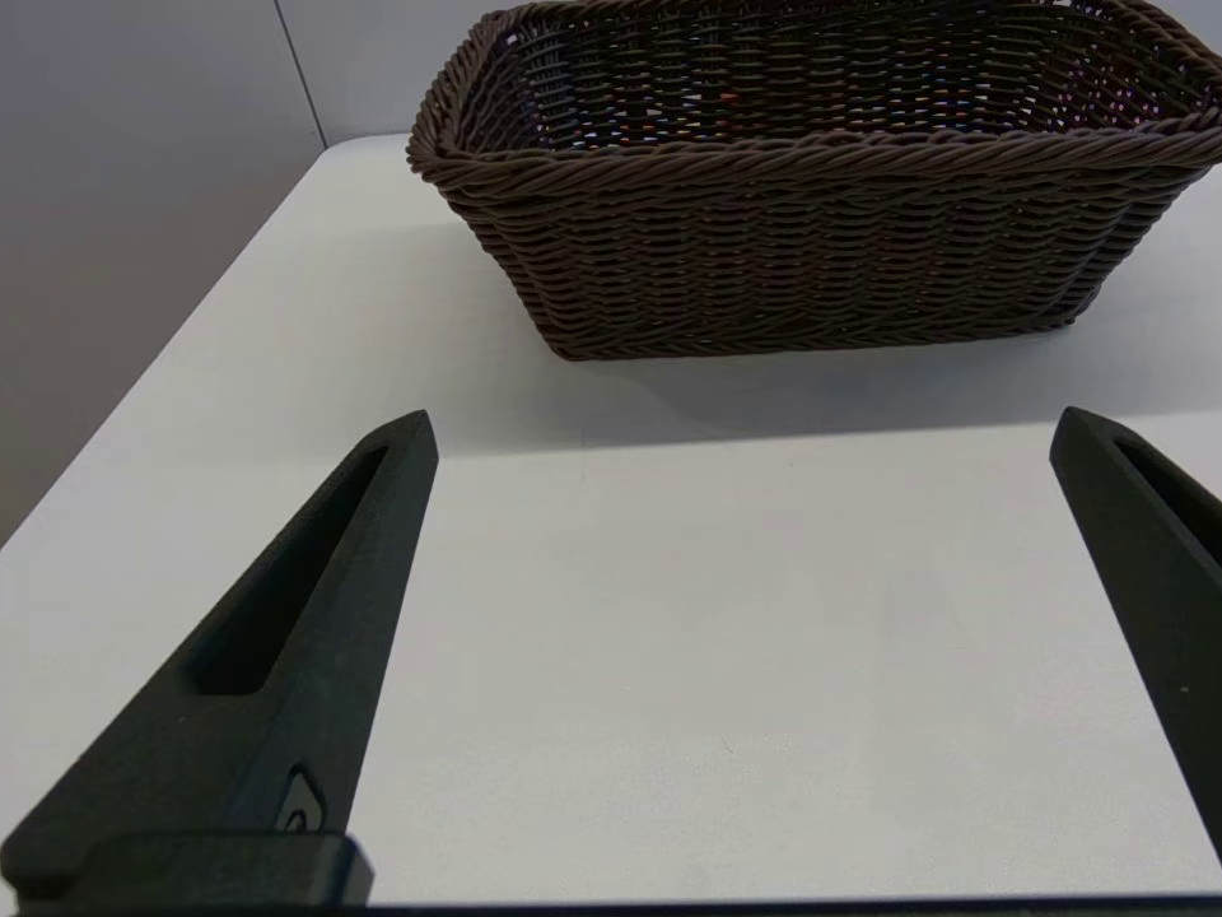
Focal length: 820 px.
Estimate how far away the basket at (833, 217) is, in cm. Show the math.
Actual size ≈ 25.7 cm
Edges: (425, 180), (1195, 180)
Size in pixels = 1195 - 425 = 770 px
Depth = focal length × actual size / size in pixels = 820 × 25.7 / 770 = 27.4 cm
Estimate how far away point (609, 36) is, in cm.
40.5
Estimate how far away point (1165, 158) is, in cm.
26.2
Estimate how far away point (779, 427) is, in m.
0.31
